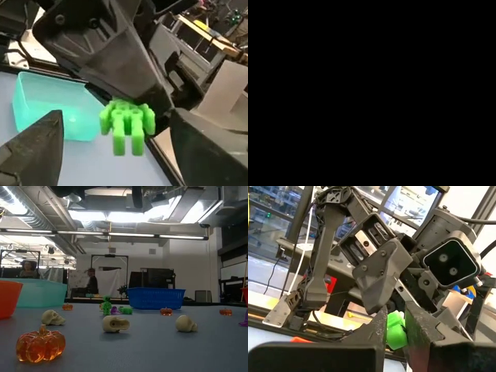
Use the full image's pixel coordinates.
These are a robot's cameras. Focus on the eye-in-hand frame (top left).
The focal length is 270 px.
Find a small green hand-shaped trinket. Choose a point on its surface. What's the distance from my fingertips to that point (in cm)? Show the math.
Where the fingertips would meet: at (114, 125), depth ≈ 10.9 cm
Small green hand-shaped trinket: at (126, 119), depth ≈ 11.1 cm
Forward = object depth - fingertip depth = 11.1 - 10.9 = 0.2 cm
Right of the fingertips ≈ 0.5 cm
Down from the fingertips ≈ -0.2 cm
Distance = √(forward² + right² + down²) = √(0.2² + 0.5² + (-0.2)²) = 0.6 cm
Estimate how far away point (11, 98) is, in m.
0.602
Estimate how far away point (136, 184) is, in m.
0.554
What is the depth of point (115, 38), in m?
0.140
